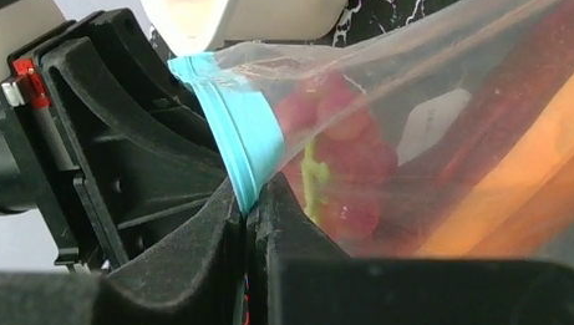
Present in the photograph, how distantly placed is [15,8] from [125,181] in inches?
3.15

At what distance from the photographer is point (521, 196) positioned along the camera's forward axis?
0.660 ft

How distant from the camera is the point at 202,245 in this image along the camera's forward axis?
9.7 centimetres

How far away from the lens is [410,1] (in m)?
0.421

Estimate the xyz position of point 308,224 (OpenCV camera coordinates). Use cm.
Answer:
(0.4, 1.2, 10.9)

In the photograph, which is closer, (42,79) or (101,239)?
(42,79)

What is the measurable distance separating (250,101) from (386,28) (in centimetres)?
33.4

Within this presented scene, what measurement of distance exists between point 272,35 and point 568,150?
282 millimetres

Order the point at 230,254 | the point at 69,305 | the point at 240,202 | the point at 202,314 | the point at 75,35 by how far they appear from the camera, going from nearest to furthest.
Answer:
the point at 69,305 → the point at 202,314 → the point at 230,254 → the point at 240,202 → the point at 75,35

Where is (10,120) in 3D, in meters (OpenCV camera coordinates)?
(-0.103, -0.016, 0.199)

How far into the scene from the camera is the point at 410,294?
0.113ft

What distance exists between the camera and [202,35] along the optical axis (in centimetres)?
38.7

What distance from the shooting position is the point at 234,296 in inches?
4.49

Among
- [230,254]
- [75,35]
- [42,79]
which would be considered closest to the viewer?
[230,254]

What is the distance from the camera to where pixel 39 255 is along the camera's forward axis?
2.644 feet

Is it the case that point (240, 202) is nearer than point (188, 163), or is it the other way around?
point (240, 202)

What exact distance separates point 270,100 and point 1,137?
0.143 metres

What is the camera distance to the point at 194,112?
0.785ft

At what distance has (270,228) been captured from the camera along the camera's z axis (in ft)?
0.349

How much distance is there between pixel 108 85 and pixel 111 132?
0.019 meters

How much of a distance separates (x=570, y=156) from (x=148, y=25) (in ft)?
2.222

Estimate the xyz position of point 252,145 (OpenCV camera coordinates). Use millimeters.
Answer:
(-8, -4, 129)

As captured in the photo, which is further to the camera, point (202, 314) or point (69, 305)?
point (202, 314)
